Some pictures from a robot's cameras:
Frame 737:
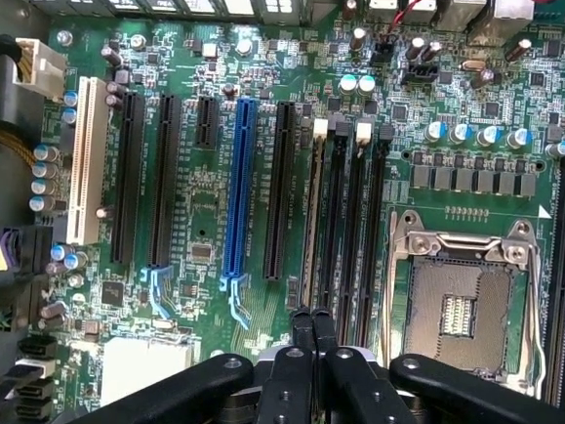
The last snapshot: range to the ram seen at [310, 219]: 19.7 centimeters
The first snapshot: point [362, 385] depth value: 9.2 centimeters
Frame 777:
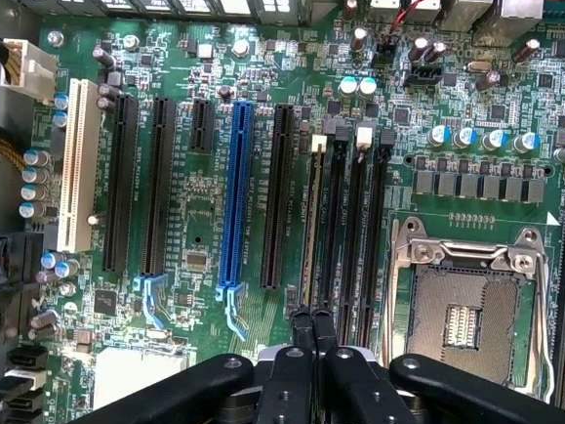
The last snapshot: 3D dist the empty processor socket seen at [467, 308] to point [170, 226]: 15.4 centimeters
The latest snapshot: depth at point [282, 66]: 19.5 centimeters
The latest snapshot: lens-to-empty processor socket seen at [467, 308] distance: 18.6 centimeters
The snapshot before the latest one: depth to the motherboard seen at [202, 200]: 20.5 centimeters
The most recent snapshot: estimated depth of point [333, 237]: 18.8 centimeters
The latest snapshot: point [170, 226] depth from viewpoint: 19.9 centimeters
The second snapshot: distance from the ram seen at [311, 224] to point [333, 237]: 1.2 centimeters
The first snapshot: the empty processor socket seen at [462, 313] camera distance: 19.3 centimeters
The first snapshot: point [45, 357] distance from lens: 20.5 centimeters
